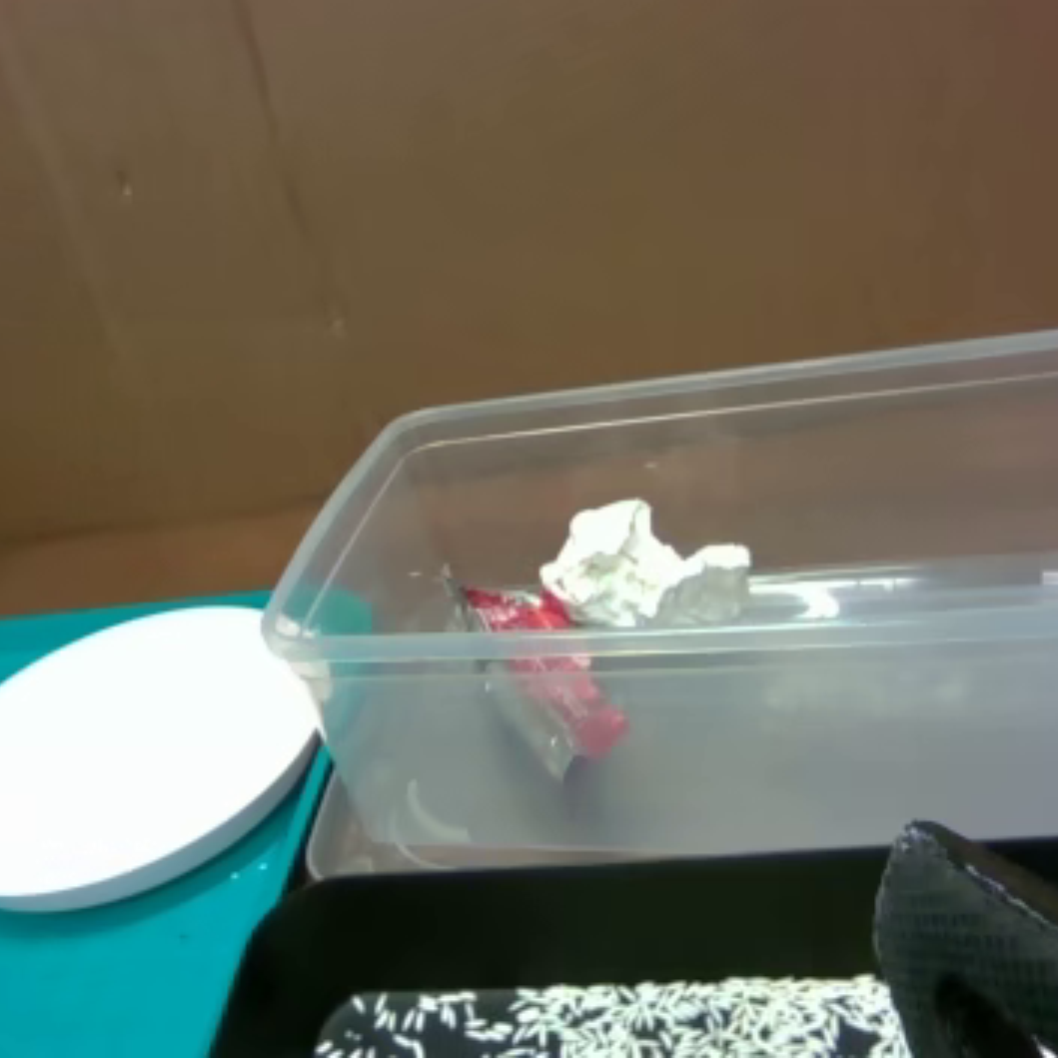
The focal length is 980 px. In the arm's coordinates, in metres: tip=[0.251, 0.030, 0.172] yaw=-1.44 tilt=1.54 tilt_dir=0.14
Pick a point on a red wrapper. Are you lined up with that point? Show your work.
Red wrapper: at (555, 678)
Going straight down, the gripper lands: below the image
Offset right in the image: about 0.019 m
Offset up in the image: about 0.160 m
Image right, in the arm's axes = (cos(yaw), sin(yaw)) = (cos(-1.44), sin(-1.44)) = (0.130, -0.991)
Image up, in the arm's axes = (-sin(yaw), cos(yaw)) = (0.991, 0.130)
Move = offset right * image right + offset up * image up = 0.019 * (0.130, -0.991) + 0.160 * (0.991, 0.130) = (0.161, 0.002) m
Goal = tip + move = (0.251, 0.030) + (0.161, 0.002) = (0.412, 0.032) m
Distance to move = sqrt(0.161^2 + 0.002^2) = 0.161 m
Lined up (within 0.02 m)? 0.161 >= 0.02, so no
